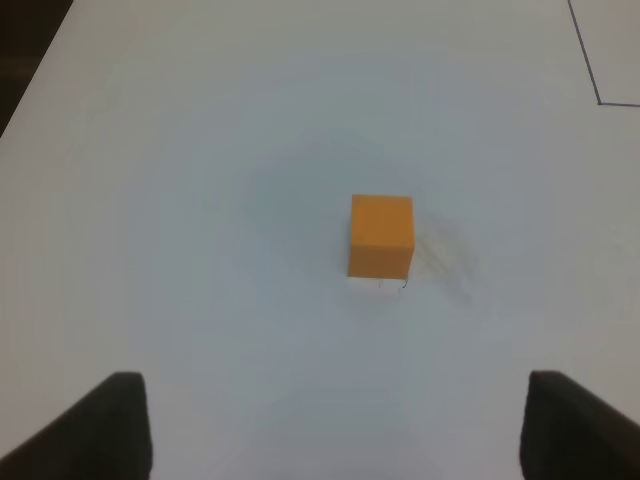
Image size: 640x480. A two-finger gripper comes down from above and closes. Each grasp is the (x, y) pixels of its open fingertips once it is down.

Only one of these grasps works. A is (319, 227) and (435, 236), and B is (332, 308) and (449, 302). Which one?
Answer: A

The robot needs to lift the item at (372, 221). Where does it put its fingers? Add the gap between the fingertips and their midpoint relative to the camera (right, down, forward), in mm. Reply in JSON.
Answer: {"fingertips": [[331, 244], [422, 248]], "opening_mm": 61, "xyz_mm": [35, 2, 404]}

